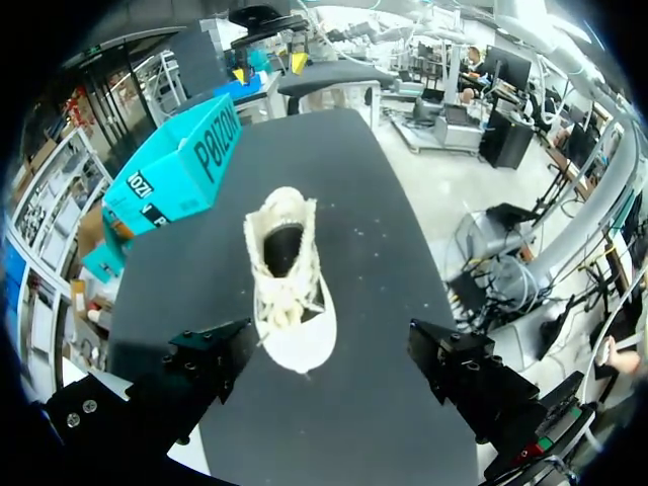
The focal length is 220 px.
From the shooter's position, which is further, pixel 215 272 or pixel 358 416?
pixel 215 272

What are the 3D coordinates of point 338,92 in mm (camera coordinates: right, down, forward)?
(82, -1532, 1691)

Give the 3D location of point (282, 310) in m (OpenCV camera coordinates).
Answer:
(-0.047, 0.061, 0.203)

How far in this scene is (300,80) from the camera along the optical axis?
1028 mm

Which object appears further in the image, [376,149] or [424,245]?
[376,149]

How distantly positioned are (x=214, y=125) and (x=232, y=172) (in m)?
0.140

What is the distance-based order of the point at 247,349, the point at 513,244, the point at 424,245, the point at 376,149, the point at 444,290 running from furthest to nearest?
the point at 513,244, the point at 376,149, the point at 424,245, the point at 444,290, the point at 247,349

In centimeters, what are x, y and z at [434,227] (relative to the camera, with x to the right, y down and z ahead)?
(64.0, -13.3, 119.9)

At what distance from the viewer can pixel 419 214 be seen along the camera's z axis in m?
1.267

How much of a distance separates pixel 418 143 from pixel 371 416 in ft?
6.410

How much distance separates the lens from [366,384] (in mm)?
216

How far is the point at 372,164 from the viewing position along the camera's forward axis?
43.0 cm

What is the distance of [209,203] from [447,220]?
1.306 m

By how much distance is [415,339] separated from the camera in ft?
0.295

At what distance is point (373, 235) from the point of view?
32.9 cm

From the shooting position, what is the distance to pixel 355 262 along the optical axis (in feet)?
1.002

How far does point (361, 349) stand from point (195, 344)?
216 millimetres

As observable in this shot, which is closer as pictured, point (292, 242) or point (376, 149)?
point (292, 242)

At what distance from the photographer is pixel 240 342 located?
8.7cm

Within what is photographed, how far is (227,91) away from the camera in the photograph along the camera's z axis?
40.62 inches

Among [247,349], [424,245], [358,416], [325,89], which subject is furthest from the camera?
[325,89]

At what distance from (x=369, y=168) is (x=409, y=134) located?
169.9 cm

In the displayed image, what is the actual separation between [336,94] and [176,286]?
7.027ft
